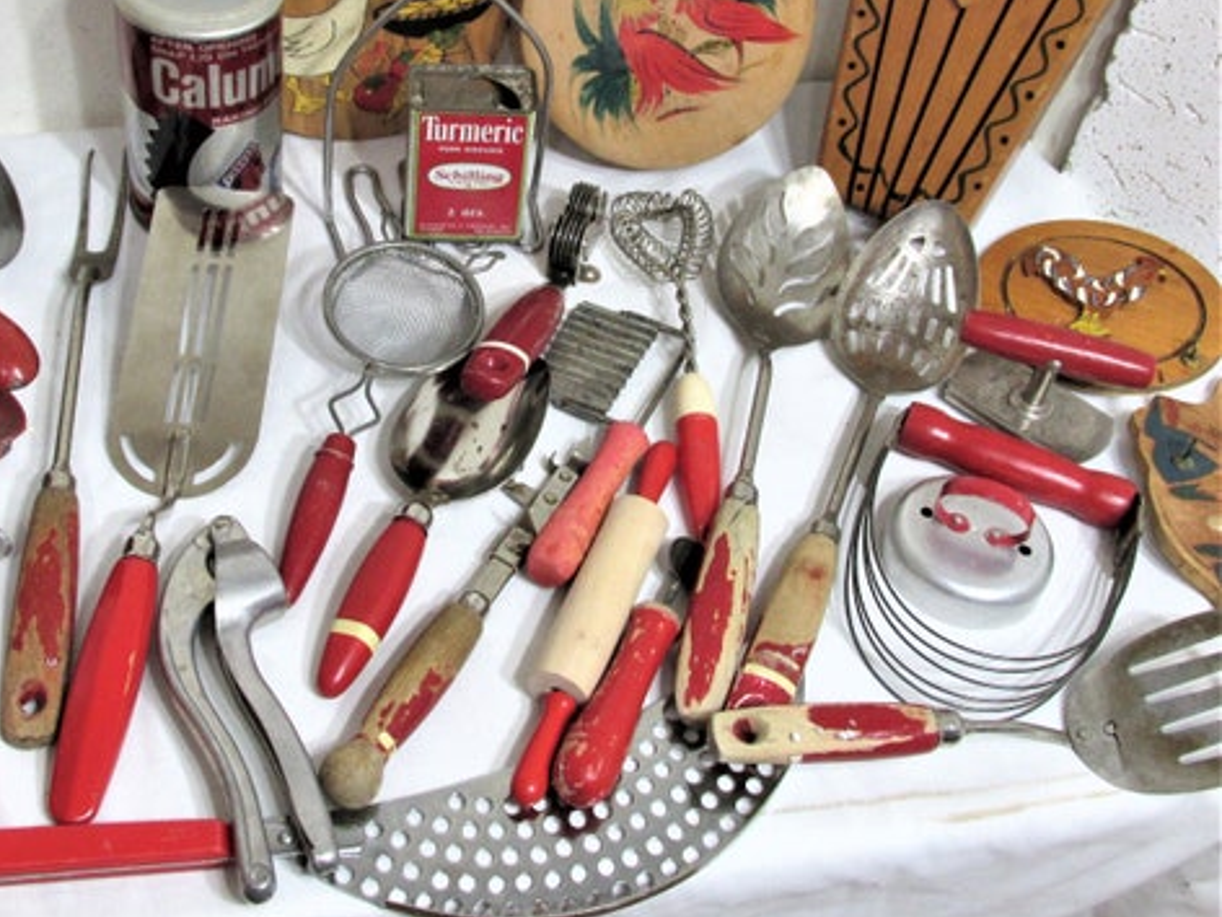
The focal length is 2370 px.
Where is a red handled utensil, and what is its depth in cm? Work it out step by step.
Location: (594, 617)
Edge pixels: (516, 801), (666, 441)
Apparent size = √((666 − 516)² + (801 − 441)²) = 390 px
Real size ≈ 15.2 cm
Distance = focal length × real size / apparent size = 2370 × 15.2 / 390 = 92.4 cm
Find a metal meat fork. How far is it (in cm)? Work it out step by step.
Location: (55, 521)
Edge pixels: (24, 744), (91, 154)
Apparent size = √((91 − 24)² + (744 − 154)²) = 594 px
Real size ≈ 22.7 cm
Distance = focal length × real size / apparent size = 2370 × 22.7 / 594 = 90.6 cm
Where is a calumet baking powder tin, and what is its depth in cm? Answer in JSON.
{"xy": [200, 60], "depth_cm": 97.7}
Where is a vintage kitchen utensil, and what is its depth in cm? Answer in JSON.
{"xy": [425, 845], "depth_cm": 87.7}
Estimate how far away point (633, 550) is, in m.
0.942
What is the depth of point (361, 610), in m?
0.920
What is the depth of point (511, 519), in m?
0.979
